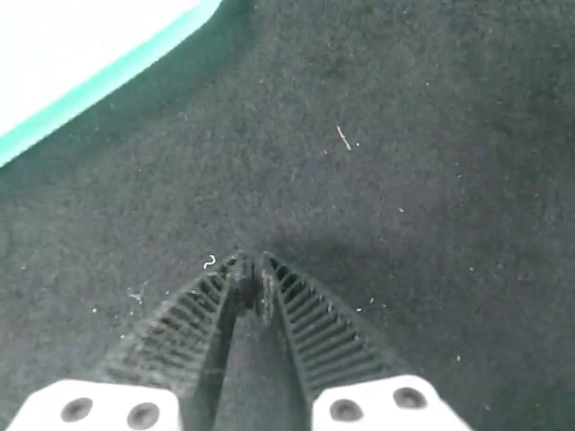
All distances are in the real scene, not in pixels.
The vector from the spot at 264,148 to the spot at 256,317 has a length of 5.8 centimeters.
In the real scene, the spot at 335,86 and the spot at 425,150 are separated by 4.0 centimeters, point to point.
The spot at 415,245 is at a depth of 14.5 centimeters.
